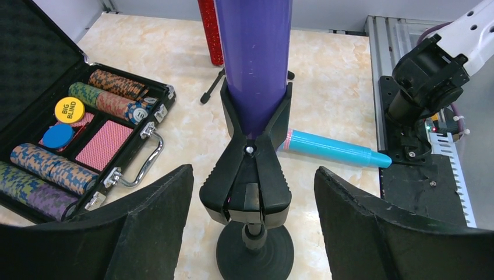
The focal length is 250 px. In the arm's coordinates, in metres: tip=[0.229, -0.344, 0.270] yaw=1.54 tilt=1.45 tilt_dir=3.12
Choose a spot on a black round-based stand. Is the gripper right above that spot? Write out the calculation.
Black round-based stand: pixel (242, 265)
Spot straight below the gripper: (251, 172)
Error right in the picture ~ -0.028 m
Error up in the picture ~ -0.020 m
Picture right, in the arm's axes = (cos(yaw), sin(yaw)) = (cos(1.54), sin(1.54)) = (0.031, 1.000)
Picture up, in the arm's axes = (-sin(yaw), cos(yaw)) = (-1.000, 0.031)
Move = error right * picture right + error up * picture up = -0.028 * (0.031, 1.000) + (-0.020) * (-1.000, 0.031) = (0.019, -0.029) m
New position = tip + move = (0.229, -0.344) + (0.019, -0.029) = (0.248, -0.373) m
Distance to move = sqrt(0.019**2 + (-0.029)**2) = 0.035 m
Lined up (within 0.02 m)? 0.035 >= 0.02, so no
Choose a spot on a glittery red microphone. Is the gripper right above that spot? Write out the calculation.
Glittery red microphone: pixel (213, 42)
Spot straight below the gripper: (251, 172)
Error right in the picture ~ -0.091 m
Error up in the picture ~ 0.386 m
Picture right, in the arm's axes = (cos(yaw), sin(yaw)) = (cos(1.54), sin(1.54)) = (0.031, 1.000)
Picture up, in the arm's axes = (-sin(yaw), cos(yaw)) = (-1.000, 0.031)
Move = error right * picture right + error up * picture up = -0.091 * (0.031, 1.000) + 0.386 * (-1.000, 0.031) = (-0.389, -0.079) m
New position = tip + move = (0.229, -0.344) + (-0.389, -0.079) = (-0.160, -0.423) m
Distance to move = sqrt((-0.389)**2 + (-0.079)**2) = 0.397 m
Lined up (within 0.02 m)? 0.397 >= 0.02, so no
